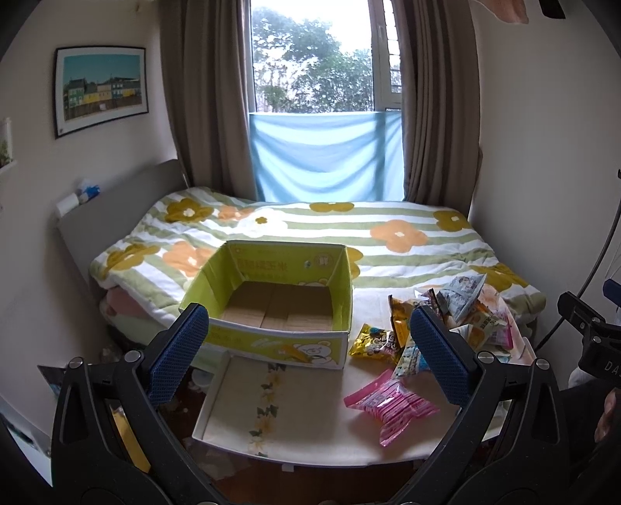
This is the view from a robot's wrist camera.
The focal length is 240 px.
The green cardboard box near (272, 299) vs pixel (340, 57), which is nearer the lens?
the green cardboard box near (272, 299)
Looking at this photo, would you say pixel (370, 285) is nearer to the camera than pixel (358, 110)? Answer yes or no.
yes
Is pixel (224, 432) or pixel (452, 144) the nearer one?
pixel (224, 432)
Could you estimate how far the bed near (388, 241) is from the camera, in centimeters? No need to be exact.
~111 centimetres
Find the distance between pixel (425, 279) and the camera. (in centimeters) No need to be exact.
~85 centimetres
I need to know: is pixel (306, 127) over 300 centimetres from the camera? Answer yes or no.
no
